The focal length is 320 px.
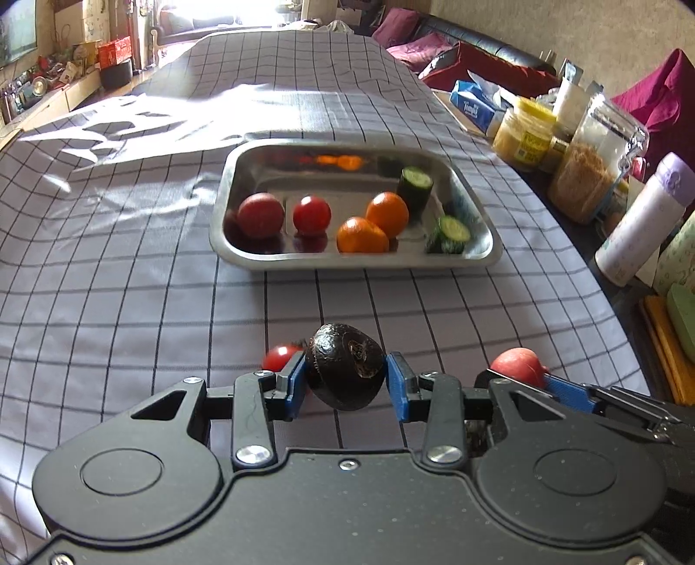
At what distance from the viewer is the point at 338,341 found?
0.446 feet

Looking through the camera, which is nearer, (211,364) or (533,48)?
(211,364)

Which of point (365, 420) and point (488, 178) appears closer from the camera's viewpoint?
point (365, 420)

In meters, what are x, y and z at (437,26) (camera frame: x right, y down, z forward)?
(0.779, -2.301, 2.161)

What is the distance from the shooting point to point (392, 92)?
0.55m

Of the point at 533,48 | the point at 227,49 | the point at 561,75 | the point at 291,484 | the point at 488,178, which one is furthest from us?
the point at 533,48

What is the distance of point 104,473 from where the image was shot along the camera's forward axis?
43mm

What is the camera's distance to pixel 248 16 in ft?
9.51

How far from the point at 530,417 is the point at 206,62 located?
0.78 m

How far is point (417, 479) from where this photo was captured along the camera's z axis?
0.173 feet

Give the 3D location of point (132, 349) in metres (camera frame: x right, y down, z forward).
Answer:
(-0.157, 0.048, 0.191)

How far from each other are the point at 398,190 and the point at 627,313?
327 mm

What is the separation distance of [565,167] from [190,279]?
48.4 cm

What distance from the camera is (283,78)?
1.773 ft

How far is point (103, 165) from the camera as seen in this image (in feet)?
0.99

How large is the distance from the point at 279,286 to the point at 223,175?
0.402 ft

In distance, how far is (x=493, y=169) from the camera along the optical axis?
42.8cm

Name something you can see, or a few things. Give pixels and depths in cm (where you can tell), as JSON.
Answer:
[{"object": "red tomato", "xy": [278, 357]}, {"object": "dark round fruit", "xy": [345, 370], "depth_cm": 12.9}, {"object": "steel tray", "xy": [348, 261], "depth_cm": 22.7}, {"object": "yellow-lidded tub", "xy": [524, 135], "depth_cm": 40.4}, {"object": "white bottle", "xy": [643, 222]}]
